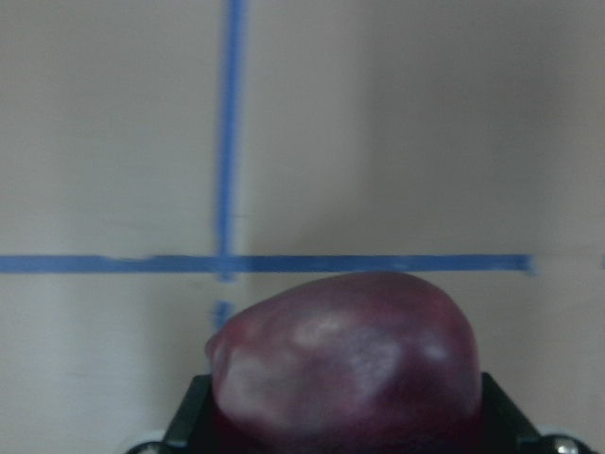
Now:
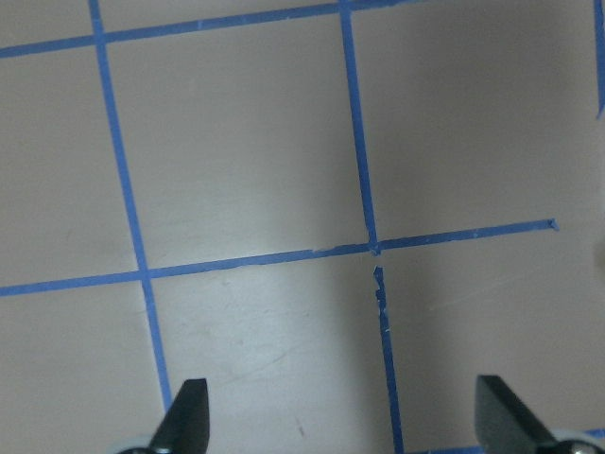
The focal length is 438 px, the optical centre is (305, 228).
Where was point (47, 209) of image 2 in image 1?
out of view
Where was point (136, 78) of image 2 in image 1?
out of view
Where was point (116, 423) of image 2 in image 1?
out of view
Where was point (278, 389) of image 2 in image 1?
out of view
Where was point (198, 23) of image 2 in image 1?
out of view
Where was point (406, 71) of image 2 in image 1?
out of view
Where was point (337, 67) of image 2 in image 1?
out of view
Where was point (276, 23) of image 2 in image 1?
out of view
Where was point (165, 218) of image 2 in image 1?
out of view
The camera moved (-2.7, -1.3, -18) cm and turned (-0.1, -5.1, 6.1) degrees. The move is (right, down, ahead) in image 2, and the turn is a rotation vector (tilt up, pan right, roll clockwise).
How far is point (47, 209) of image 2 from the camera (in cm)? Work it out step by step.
Same point in image 1: out of view, so can't triangulate
Depth by eye ≈ 42.5 cm
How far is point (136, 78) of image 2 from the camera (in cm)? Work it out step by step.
Same point in image 1: out of view, so can't triangulate
Depth by eye ≈ 41.2 cm
